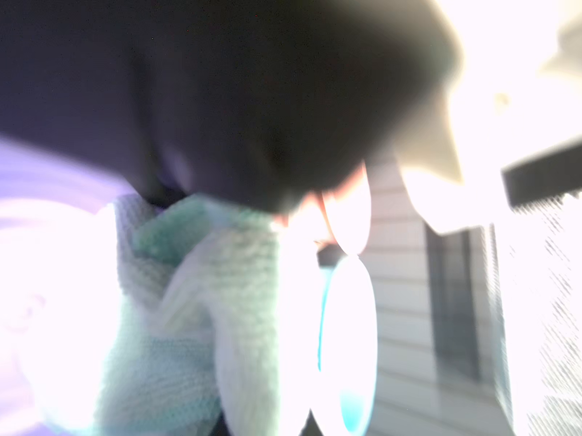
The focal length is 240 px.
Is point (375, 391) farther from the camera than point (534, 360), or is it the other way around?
point (375, 391)
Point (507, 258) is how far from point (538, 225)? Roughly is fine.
6 cm
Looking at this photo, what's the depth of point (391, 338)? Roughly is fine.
52 cm
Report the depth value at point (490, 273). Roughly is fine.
37 cm
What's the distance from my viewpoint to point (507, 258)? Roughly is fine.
36 cm
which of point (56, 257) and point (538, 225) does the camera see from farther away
point (538, 225)
